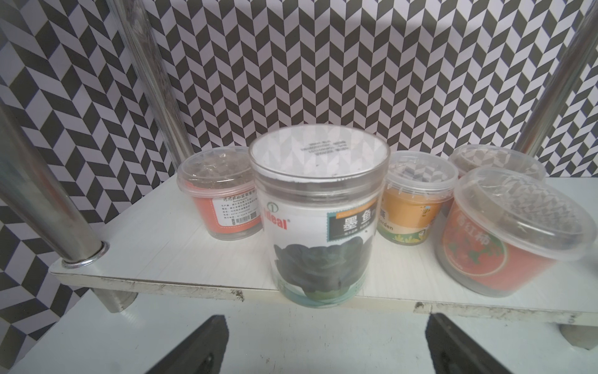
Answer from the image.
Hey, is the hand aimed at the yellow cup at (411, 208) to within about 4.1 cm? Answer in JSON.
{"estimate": false}

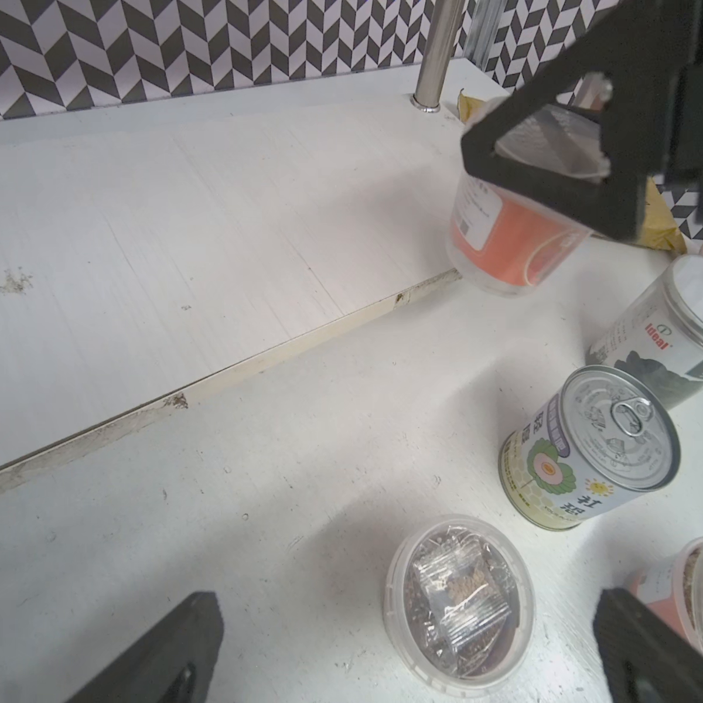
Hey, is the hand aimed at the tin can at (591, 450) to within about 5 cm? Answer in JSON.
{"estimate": false}

